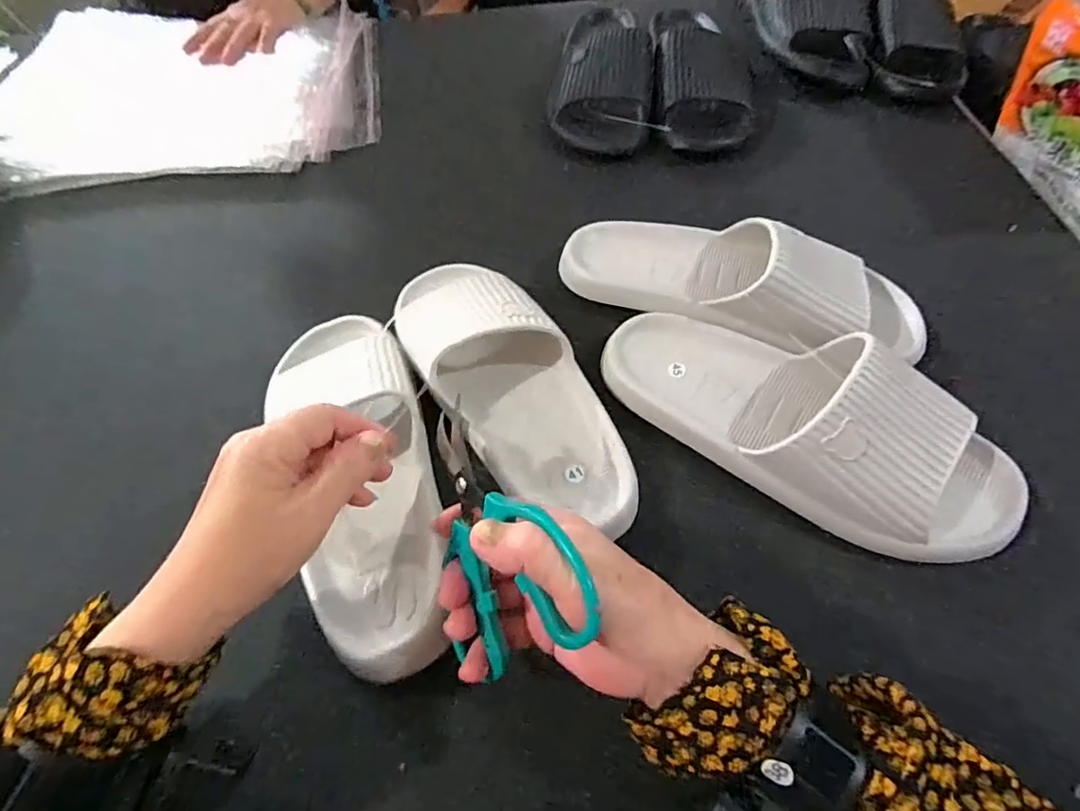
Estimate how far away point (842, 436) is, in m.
0.348
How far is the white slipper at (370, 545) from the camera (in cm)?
37.8
